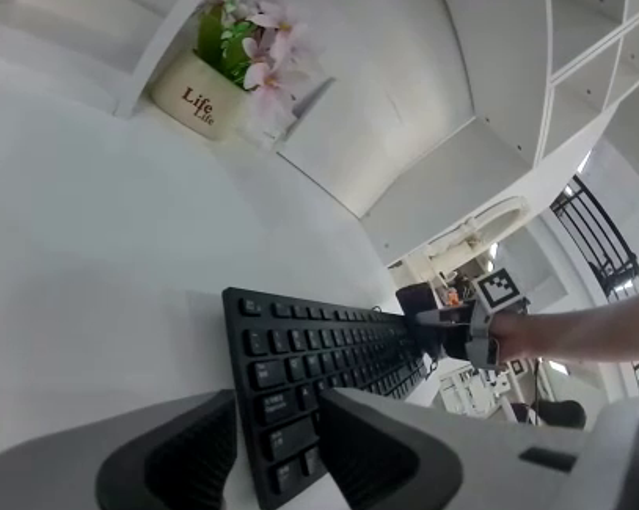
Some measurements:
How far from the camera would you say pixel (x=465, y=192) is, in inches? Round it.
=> 25 inches, roughly.
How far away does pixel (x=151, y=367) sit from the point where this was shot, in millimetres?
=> 88 millimetres from the camera.
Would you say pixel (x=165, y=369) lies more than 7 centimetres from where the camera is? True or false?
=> true
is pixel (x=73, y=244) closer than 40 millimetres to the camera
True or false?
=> false
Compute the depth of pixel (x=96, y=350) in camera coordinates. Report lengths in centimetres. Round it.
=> 7 centimetres.
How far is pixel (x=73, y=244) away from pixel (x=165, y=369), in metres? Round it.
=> About 0.08 metres.
